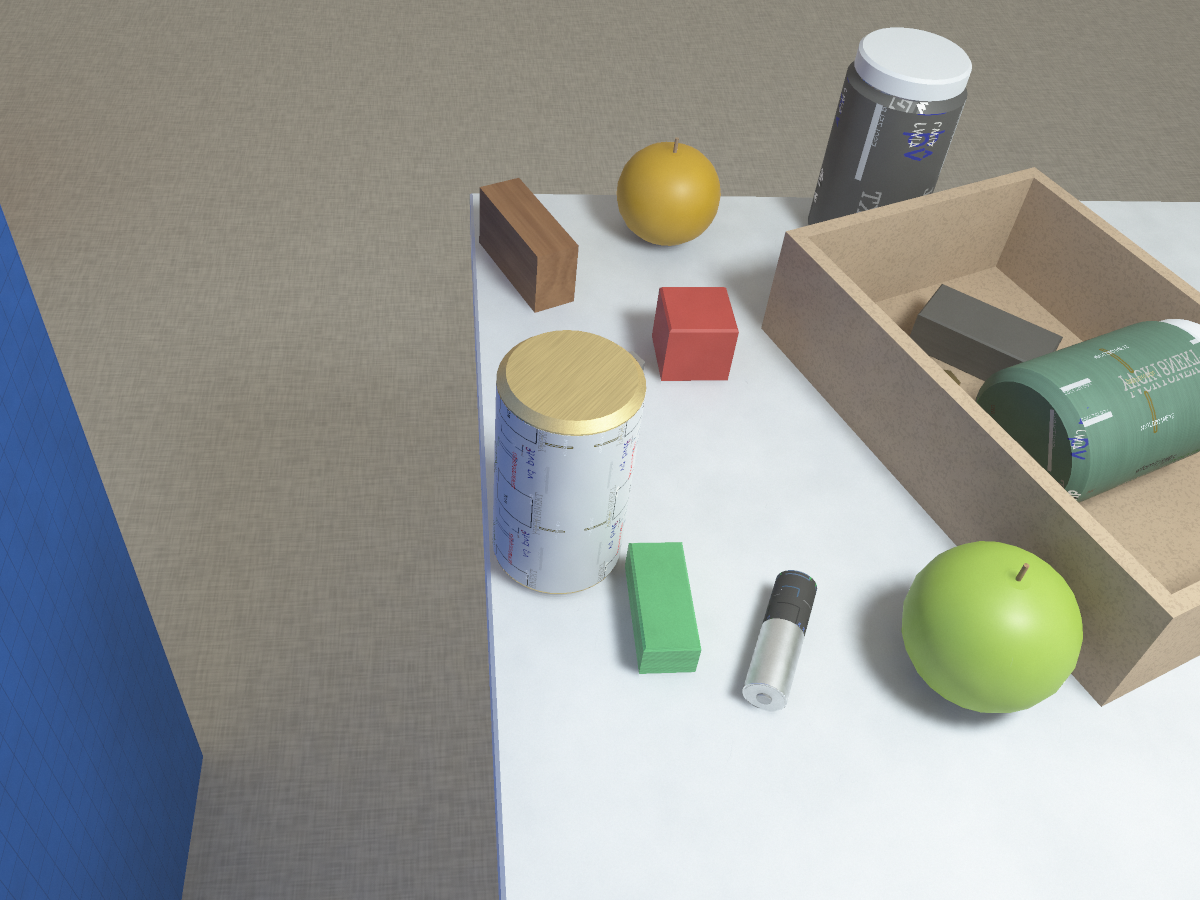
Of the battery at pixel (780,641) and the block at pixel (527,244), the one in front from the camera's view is the battery.
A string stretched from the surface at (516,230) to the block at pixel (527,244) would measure 0.6in.
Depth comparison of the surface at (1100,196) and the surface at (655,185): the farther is the surface at (1100,196).
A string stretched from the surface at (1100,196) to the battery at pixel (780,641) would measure 87.2in.
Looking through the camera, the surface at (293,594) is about 59.3in away.
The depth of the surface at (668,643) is 20.0in.
